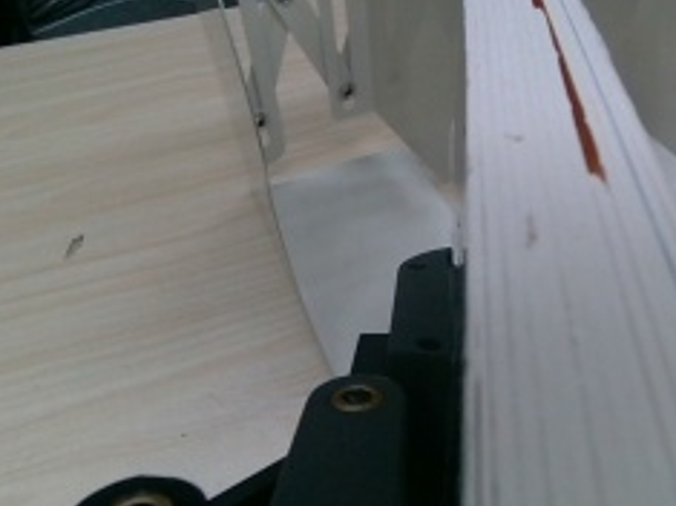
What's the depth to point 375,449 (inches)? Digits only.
2.9
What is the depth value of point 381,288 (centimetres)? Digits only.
28.0
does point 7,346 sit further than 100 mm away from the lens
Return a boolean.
True
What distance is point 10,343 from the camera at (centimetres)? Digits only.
28.3
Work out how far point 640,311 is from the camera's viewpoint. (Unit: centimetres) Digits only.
6.3
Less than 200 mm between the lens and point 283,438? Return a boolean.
False
